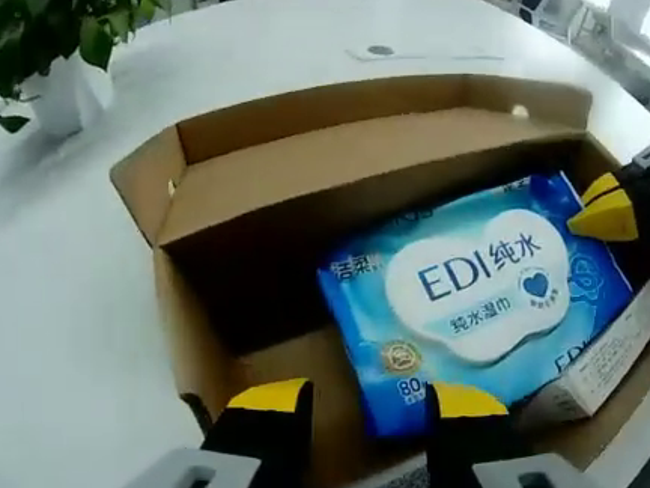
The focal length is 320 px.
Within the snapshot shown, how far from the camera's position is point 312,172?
16.1 cm

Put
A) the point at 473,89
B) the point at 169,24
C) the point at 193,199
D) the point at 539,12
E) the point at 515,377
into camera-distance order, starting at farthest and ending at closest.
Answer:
1. the point at 539,12
2. the point at 169,24
3. the point at 473,89
4. the point at 193,199
5. the point at 515,377

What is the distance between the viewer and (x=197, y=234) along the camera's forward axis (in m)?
0.125

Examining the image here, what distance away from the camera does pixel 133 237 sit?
23.7 cm

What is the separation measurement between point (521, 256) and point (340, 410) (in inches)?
5.13

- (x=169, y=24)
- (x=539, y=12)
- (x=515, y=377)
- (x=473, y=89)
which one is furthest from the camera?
(x=539, y=12)

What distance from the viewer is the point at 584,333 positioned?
0.120 m

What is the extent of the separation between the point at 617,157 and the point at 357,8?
61.5 cm

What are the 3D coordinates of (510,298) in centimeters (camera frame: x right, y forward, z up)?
(9.1, 13.6, -2.8)

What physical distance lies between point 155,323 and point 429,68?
0.448m

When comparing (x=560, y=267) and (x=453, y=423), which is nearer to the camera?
(x=453, y=423)

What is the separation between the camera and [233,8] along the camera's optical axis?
62.3 centimetres

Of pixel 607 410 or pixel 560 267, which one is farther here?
pixel 560 267

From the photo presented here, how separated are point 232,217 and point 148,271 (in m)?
0.138

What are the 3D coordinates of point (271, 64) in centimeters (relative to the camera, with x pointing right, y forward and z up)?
(-8.4, 39.7, 25.4)

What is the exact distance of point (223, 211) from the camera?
136 mm

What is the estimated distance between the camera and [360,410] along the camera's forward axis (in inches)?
6.26

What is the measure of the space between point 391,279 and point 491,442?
0.094 m

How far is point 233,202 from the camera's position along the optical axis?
0.143 metres

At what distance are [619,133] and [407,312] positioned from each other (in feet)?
1.739

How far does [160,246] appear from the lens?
4.76 inches

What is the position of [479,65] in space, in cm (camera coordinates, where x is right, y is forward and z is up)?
(24.0, 40.8, 29.1)

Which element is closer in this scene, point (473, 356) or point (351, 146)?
point (473, 356)
